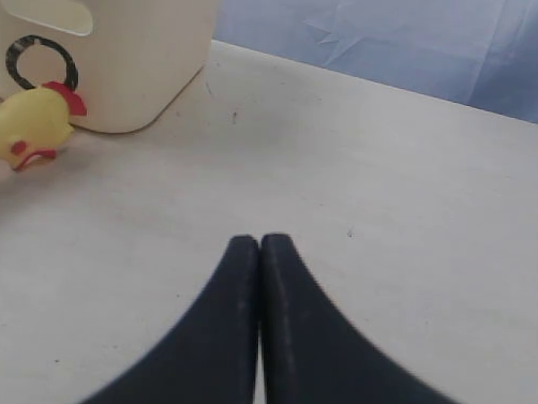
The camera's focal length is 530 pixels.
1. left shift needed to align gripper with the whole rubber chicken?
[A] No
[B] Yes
B
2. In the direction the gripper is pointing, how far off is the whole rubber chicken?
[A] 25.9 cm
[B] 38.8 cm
A
